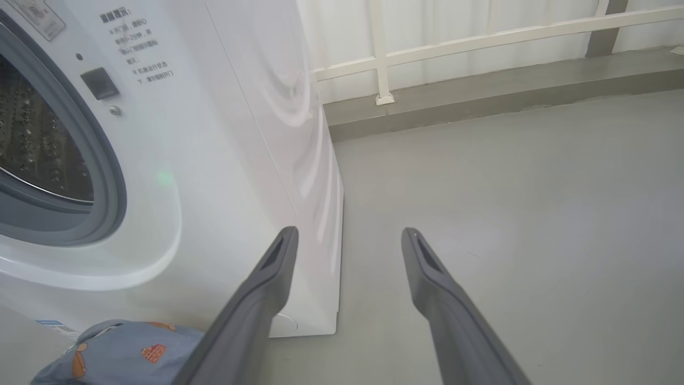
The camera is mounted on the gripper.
<question>I'm wondering how far the surface at 378,316 is from the white railing at 480,40. Reply in plain English.</question>
<answer>About 41.2 inches.</answer>
<question>Looking at this photo, would you say the white railing at 480,40 is nearer to the camera than the surface at 378,316? Return a boolean.</question>
<answer>false</answer>
<question>what depth is the surface at 75,147 at
Reply in plain English.</question>
<answer>10.9 inches.</answer>
<question>Estimate how far from the lens the surface at 422,348 is. Reply in plain English.</question>
<answer>I'd say 17.4 inches.</answer>
<question>What's the camera depth reading for the surface at 416,67? Reply in plain English.</question>
<answer>The depth is 43.4 inches.</answer>
<question>Distance from camera: which is greater, the surface at 98,94 or the surface at 604,292? Reply in plain English.</question>
<answer>The surface at 604,292 is deeper.</answer>
